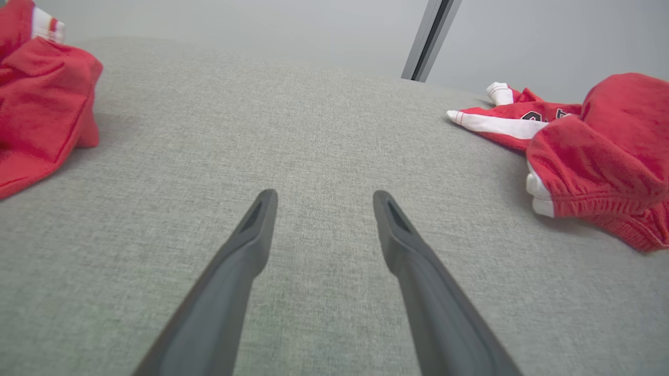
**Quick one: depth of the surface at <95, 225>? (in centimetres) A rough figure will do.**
13 centimetres

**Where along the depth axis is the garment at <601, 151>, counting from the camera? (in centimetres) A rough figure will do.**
16 centimetres

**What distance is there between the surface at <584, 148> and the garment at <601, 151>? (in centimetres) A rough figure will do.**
1 centimetre

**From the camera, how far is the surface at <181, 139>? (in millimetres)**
184 millimetres

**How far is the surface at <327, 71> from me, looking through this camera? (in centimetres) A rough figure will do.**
33 centimetres

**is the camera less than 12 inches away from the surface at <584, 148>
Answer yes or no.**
yes

